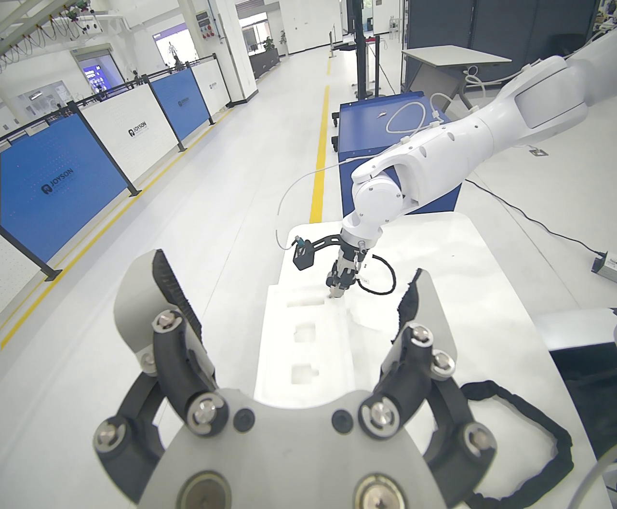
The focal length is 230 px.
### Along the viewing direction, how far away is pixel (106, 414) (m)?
1.09

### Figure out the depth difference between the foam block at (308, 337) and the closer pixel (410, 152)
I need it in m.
0.18

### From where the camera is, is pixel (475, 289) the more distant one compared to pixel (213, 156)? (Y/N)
N

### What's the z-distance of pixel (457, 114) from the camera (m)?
2.82

